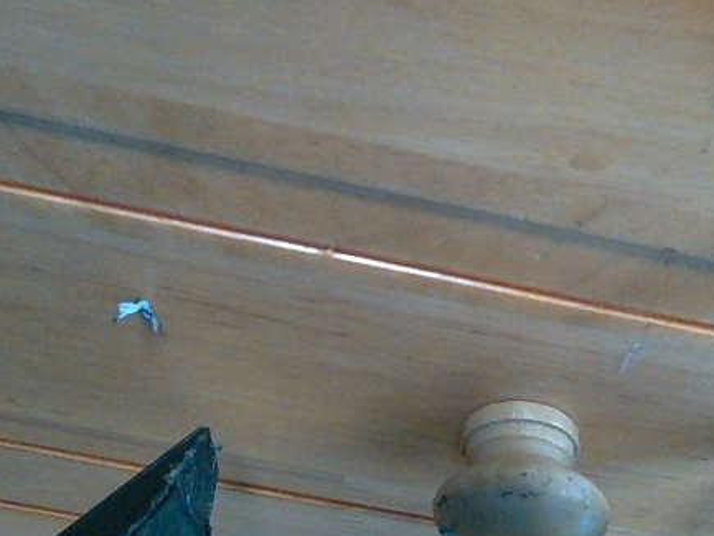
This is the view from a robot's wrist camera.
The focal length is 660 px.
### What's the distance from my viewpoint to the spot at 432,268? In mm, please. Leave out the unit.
81

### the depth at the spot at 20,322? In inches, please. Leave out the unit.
4.1

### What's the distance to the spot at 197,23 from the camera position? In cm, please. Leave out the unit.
6.5

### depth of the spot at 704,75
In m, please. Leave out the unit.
0.059

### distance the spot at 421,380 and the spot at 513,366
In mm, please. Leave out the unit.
14

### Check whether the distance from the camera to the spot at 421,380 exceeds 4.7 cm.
yes

